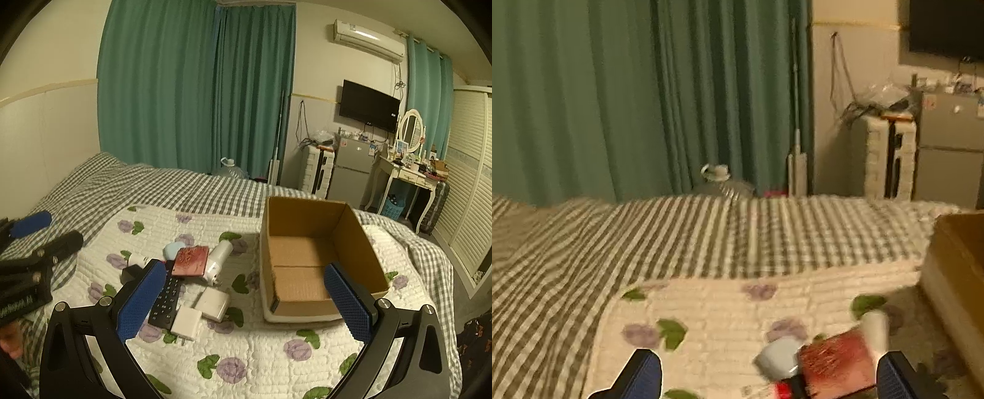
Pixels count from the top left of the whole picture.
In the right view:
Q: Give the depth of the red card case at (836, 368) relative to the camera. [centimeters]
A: Around 30.6 cm.
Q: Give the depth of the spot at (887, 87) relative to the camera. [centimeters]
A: It's about 173.2 cm away.
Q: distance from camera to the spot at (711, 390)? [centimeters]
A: About 29.1 cm from the camera.
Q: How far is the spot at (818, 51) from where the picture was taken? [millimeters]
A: Maybe 1991 mm.
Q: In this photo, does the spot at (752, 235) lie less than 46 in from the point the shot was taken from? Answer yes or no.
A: yes
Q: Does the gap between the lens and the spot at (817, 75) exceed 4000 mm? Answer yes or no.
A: no
